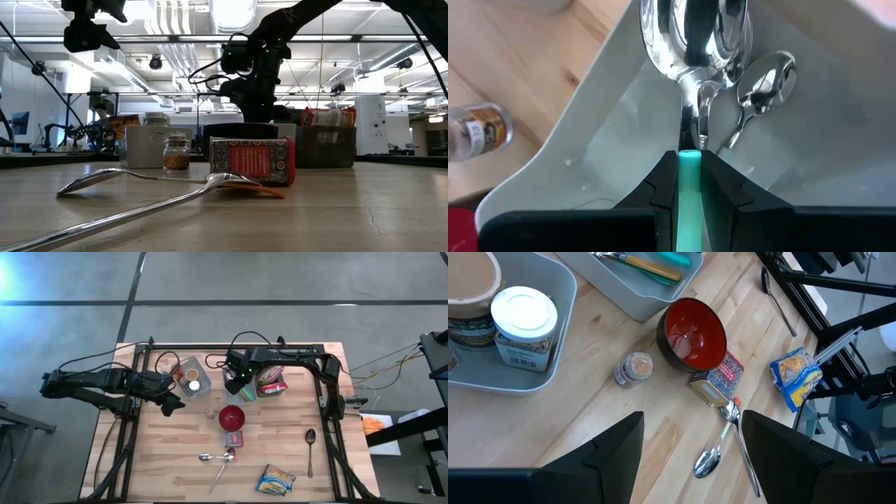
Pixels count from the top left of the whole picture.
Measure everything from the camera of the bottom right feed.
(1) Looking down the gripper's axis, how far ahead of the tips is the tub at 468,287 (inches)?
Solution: The tub at 468,287: 3.0 in.
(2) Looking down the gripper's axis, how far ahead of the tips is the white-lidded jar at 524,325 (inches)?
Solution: The white-lidded jar at 524,325: 3.3 in.
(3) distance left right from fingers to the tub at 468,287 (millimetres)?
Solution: Something like 157 mm to the left.
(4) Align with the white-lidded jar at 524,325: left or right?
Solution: left
